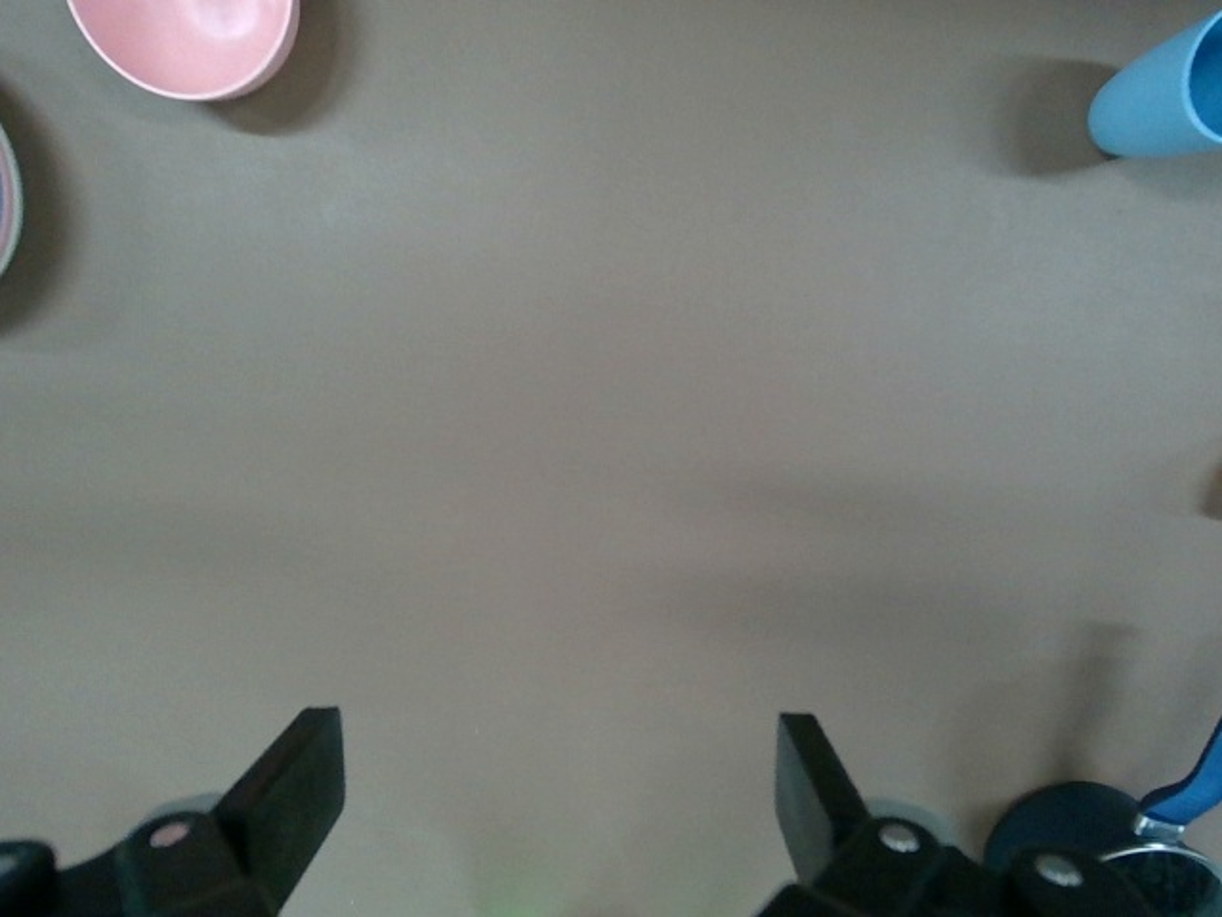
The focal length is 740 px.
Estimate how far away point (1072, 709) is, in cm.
62.0
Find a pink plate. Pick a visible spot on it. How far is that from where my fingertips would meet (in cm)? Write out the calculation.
Where the fingertips would meet: at (567, 730), depth ≈ 16.4 cm
Pink plate: at (184, 48), depth ≈ 48.2 cm
Ahead = object depth − fingertip depth = 48.2 − 16.4 = 31.8 cm
Right of the fingertips ≈ -27.4 cm
Down from the fingertips ≈ -33.2 cm
Distance = √(ahead² + right² + down²) = √(31.8² + (-27.4)² + (-33.2)²) = 53.5 cm
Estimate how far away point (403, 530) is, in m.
0.572
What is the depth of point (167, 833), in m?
0.104
